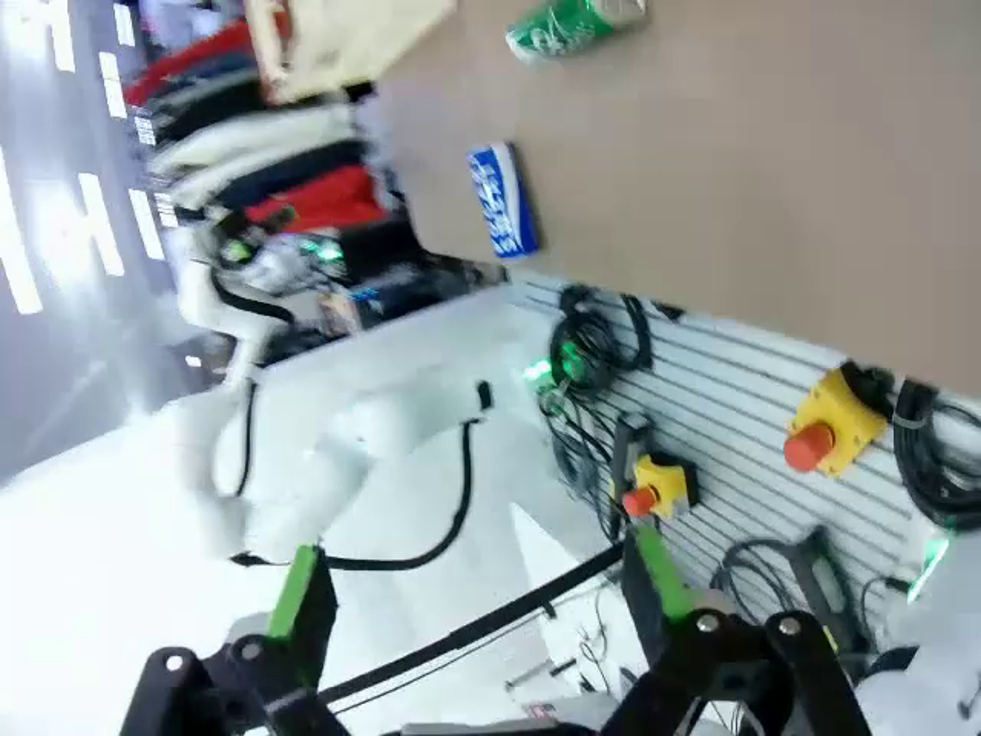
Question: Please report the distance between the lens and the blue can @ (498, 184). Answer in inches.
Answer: Approx. 23.1 inches

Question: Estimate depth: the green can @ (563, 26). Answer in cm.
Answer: Approx. 36.3 centimeters

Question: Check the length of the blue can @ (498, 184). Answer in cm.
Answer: Approx. 13.2 centimeters

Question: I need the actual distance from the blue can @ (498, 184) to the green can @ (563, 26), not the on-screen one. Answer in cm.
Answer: Approx. 23.5 centimeters

